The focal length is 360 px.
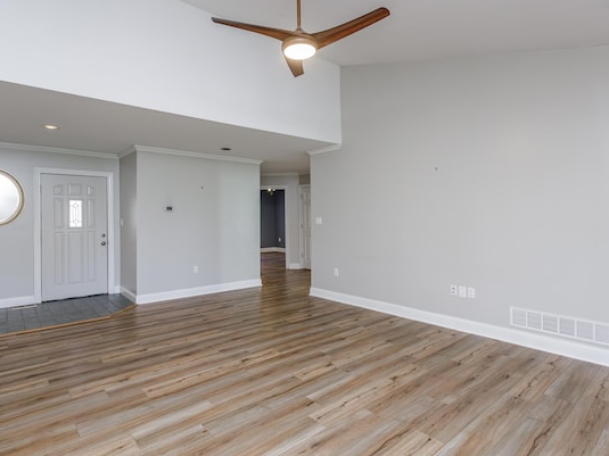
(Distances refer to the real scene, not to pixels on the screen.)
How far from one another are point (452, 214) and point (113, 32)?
12.8ft

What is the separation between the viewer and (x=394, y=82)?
4632 mm

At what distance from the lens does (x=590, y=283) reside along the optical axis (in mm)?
3324

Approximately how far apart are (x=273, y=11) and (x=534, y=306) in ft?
12.6

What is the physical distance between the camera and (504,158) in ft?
12.4

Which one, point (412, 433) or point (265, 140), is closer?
point (412, 433)

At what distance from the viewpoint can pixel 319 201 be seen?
5.71 m

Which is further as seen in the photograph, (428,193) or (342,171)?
(342,171)

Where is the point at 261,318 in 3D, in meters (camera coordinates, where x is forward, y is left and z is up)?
(4.52, 0.56, -1.16)

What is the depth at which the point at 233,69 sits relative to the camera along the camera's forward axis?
3.91 m

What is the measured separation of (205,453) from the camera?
1.95m

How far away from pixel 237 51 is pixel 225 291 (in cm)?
379

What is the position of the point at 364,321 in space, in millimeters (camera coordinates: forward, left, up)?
(4446, -737, -1152)

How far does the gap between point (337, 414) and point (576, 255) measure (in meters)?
2.68

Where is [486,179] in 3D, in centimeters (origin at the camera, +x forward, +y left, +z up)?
(390, -194, 52)

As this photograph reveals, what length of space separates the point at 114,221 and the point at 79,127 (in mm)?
2217

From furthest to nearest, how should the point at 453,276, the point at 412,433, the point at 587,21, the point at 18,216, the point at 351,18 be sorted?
the point at 18,216 → the point at 453,276 → the point at 351,18 → the point at 587,21 → the point at 412,433

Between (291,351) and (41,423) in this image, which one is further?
(291,351)

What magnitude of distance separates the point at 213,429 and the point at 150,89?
2940 mm

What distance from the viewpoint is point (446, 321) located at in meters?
4.24

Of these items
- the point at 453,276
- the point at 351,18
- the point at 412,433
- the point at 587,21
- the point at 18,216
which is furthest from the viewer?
the point at 18,216

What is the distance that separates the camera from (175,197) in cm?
558

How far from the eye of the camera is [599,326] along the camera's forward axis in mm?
3281
